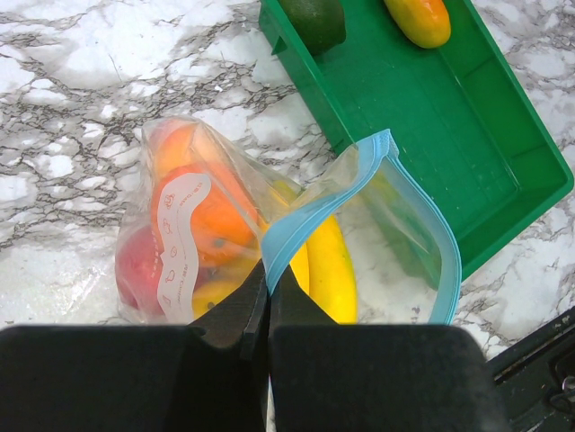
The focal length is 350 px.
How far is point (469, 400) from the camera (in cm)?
2.9
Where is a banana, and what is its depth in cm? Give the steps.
Position in the image: (332, 276)
Endpoints: (309, 271), (352, 268)
Size in the image = sqrt((352 - 309)**2 + (271 - 268)**2) = 43 px
Actual size ~ 3.2 cm
Depth = focal length * actual size / size in the image = 350 * 3.2 / 43 = 26.0 cm
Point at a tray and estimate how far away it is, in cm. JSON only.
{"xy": [476, 144], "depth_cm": 46.0}
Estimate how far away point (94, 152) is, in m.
0.331
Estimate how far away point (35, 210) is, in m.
0.310
